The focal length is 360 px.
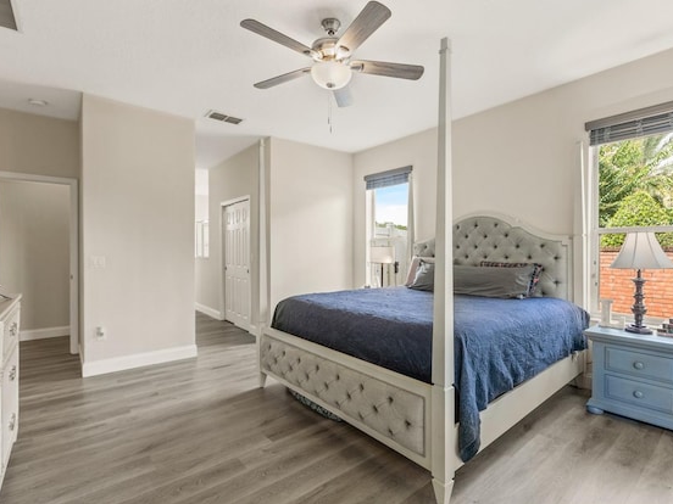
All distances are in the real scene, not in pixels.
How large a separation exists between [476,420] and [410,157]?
145 inches

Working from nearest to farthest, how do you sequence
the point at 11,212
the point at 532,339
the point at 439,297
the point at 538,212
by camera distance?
the point at 439,297, the point at 532,339, the point at 538,212, the point at 11,212

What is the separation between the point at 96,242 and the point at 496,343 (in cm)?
367

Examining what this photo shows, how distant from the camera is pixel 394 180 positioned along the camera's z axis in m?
4.95

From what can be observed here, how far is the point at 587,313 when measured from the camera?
301cm

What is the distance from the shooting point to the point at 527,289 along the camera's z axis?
308 cm

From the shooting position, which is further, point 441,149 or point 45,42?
point 45,42

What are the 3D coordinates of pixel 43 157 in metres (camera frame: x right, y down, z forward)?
(-3.28, -1.06, 4.13)

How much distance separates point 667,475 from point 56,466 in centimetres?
335

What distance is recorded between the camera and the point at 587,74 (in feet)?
9.95

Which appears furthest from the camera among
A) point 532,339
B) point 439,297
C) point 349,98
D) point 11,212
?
point 11,212

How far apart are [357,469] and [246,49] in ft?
9.49

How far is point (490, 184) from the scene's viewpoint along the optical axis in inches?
151

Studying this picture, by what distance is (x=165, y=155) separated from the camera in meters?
4.00

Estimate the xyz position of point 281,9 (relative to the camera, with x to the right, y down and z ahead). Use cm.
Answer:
(-34, -150, 223)

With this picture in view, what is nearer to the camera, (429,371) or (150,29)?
(429,371)

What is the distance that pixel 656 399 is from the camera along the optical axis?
234 cm

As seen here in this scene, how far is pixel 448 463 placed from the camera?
168 centimetres

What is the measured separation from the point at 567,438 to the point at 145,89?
435cm

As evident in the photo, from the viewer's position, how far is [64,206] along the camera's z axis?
5.25m

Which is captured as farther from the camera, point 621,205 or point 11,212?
point 11,212

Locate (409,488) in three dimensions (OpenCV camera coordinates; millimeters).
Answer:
(371, 1204, 1826)

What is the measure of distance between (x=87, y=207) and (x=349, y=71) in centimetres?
288
